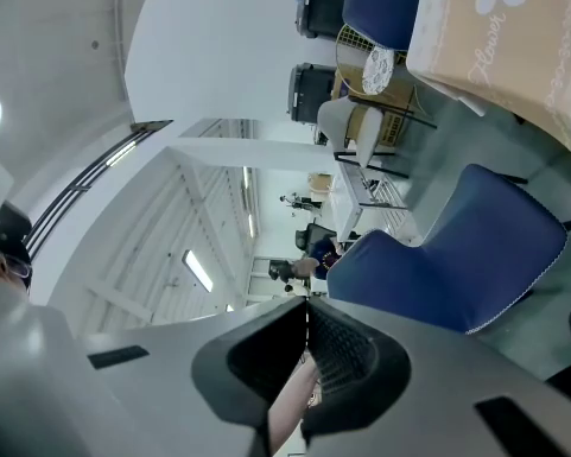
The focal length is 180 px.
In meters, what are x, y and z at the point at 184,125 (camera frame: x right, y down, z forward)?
(-1.420, -1.368, 2.088)

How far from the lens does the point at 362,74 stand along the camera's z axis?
1.016m

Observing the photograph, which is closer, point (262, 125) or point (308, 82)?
point (308, 82)

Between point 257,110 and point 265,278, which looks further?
point 265,278

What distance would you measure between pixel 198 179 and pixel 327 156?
1.996 meters

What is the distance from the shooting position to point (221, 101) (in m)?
2.076

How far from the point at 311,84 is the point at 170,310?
10.709 ft

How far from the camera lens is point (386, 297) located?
1.522 ft

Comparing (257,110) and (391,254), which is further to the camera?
(257,110)

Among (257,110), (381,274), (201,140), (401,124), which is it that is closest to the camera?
(381,274)

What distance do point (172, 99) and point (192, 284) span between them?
9.893 feet

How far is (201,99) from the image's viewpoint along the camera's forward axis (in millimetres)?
2052

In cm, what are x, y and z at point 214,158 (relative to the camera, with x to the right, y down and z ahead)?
(-78.0, -73.6, 179.8)

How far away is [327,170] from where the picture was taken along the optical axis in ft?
5.806

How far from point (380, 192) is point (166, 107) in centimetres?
324.7

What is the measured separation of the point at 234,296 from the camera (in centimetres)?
475.2

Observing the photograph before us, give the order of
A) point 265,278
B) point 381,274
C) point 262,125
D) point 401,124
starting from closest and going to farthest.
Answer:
point 381,274 < point 401,124 < point 262,125 < point 265,278

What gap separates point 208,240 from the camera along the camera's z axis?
3710 mm

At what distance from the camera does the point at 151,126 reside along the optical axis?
239.7 centimetres

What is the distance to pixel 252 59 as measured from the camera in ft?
5.357

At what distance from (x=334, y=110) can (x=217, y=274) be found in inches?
166.38

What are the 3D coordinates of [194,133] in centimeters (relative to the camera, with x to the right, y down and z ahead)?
(-129.6, -127.4, 217.2)

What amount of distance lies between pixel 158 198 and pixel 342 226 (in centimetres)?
216.9
